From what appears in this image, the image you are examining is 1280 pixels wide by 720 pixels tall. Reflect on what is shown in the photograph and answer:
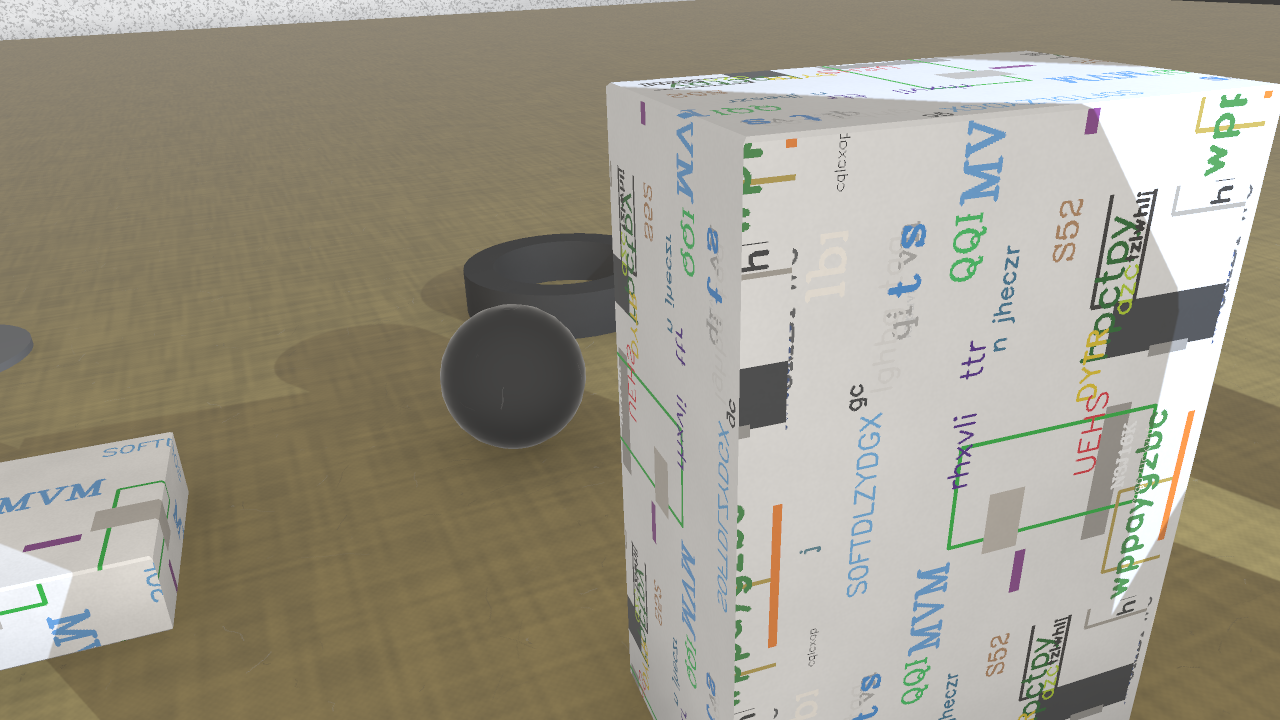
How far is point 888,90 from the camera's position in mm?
170

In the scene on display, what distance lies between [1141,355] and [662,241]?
9.4cm

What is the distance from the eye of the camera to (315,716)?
0.244 m

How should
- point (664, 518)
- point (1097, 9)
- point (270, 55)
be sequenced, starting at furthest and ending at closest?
point (1097, 9), point (270, 55), point (664, 518)

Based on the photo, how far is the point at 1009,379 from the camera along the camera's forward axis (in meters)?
0.169

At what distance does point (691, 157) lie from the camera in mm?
153

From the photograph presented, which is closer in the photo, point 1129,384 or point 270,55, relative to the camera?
point 1129,384

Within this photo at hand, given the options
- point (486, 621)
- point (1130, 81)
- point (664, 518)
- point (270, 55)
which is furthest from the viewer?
point (270, 55)

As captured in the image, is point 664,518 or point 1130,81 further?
point 664,518

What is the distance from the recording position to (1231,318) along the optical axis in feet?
1.551

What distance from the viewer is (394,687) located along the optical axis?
0.253m

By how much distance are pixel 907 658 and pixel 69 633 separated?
23.1cm

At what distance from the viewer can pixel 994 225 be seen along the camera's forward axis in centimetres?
15.4

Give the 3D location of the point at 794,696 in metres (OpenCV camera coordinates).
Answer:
(0.030, 0.066, 0.182)

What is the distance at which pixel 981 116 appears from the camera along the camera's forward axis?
14.6 centimetres

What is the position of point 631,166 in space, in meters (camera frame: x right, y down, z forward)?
(-0.002, -0.038, 0.184)

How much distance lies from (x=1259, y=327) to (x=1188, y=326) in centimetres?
34.7

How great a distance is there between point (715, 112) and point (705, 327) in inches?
1.41

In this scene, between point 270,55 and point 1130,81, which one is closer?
point 1130,81

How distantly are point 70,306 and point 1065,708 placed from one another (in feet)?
1.798

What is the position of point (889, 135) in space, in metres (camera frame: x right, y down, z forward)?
(0.038, -0.034, 0.141)

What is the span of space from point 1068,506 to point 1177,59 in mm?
1482

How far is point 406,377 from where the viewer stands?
0.436 m
